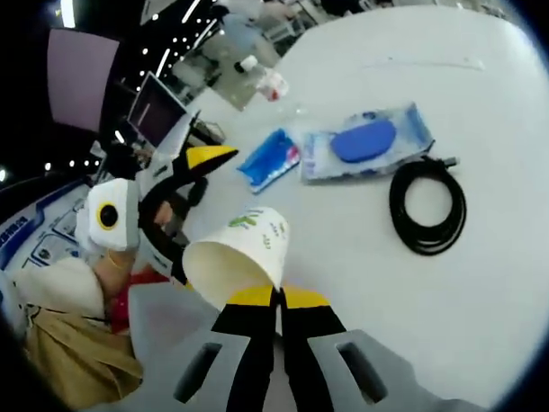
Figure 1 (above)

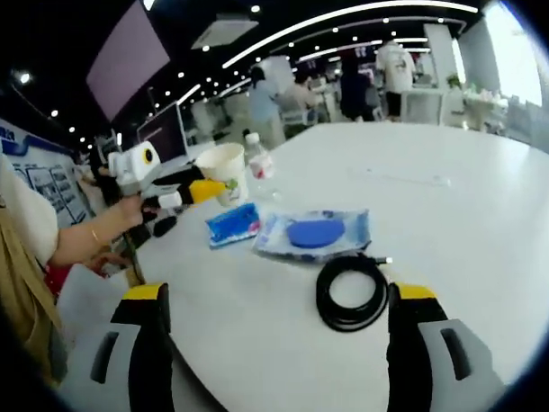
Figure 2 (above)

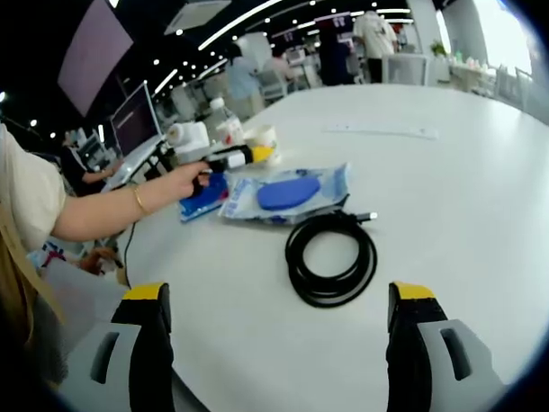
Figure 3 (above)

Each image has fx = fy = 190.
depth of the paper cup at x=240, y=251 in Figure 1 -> Roughly 0.108 m.
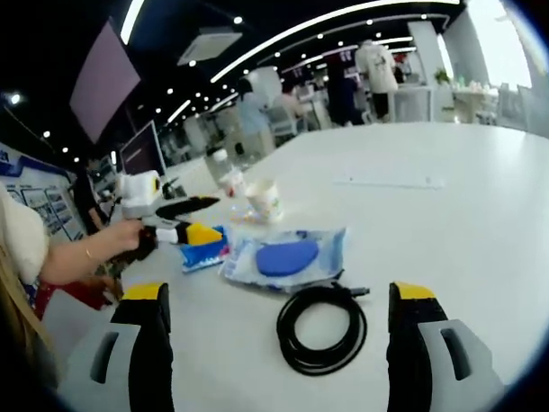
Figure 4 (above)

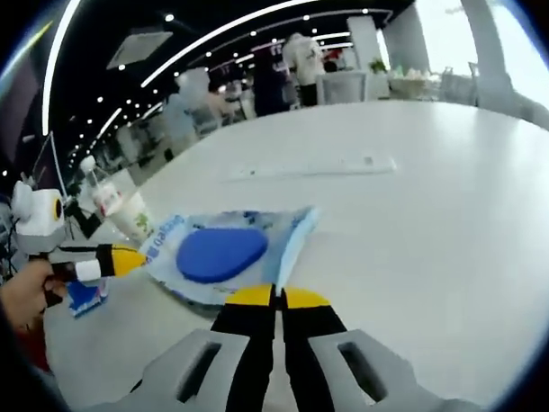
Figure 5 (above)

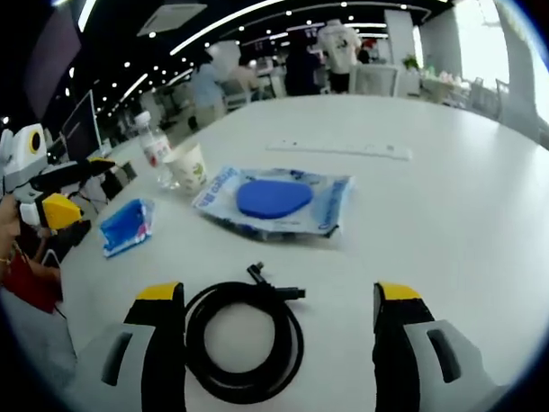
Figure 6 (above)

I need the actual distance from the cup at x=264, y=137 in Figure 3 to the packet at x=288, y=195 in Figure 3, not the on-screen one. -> About 0.146 m.
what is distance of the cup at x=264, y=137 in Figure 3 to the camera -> Looks like 0.364 m.
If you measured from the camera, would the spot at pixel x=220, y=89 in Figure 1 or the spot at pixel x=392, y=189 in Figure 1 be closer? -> That would be the spot at pixel x=392, y=189 in Figure 1.
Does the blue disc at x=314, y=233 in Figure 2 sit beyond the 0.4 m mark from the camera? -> No.
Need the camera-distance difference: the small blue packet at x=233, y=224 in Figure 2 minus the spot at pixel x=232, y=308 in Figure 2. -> by 0.163 m
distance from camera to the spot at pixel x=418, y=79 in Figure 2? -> Roughly 2.959 m from the viewpoint.
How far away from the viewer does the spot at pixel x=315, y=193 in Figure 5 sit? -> It's about 0.237 m away.
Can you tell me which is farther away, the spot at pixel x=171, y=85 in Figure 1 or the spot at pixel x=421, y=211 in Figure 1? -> The spot at pixel x=171, y=85 in Figure 1, by depth.
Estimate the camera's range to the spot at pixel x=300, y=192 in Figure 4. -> Roughly 0.490 m from the viewpoint.
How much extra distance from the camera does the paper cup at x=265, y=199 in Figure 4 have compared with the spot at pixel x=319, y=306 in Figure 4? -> The paper cup at x=265, y=199 in Figure 4 sits 0.167 m further back.
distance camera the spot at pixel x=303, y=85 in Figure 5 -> Close to 2.026 m.
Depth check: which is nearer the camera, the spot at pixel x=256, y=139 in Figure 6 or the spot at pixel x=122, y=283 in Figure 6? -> The spot at pixel x=122, y=283 in Figure 6 is closer to the camera.
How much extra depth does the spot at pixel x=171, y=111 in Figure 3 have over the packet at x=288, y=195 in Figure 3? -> 3.742 m more distance.
